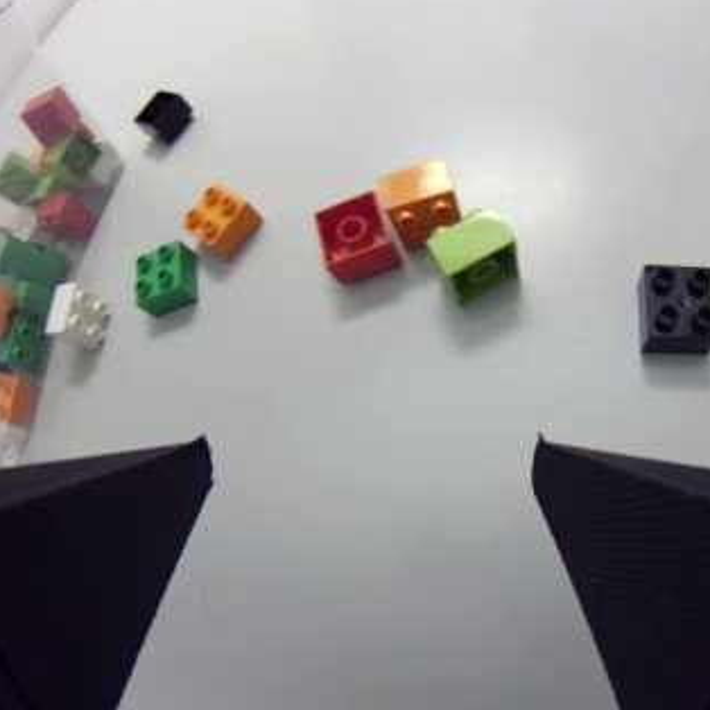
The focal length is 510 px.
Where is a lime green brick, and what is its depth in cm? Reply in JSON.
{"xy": [473, 245], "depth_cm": 19.7}
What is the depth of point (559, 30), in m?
0.267
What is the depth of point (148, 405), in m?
0.257
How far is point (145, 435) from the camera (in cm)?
25.1
